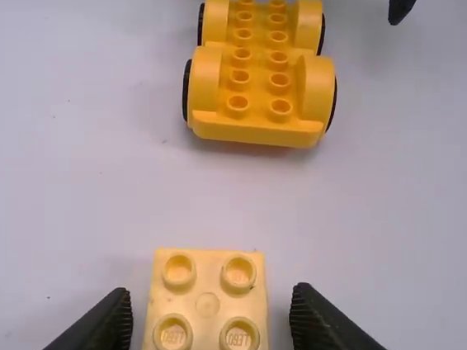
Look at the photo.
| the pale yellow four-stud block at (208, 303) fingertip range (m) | 0.013 |
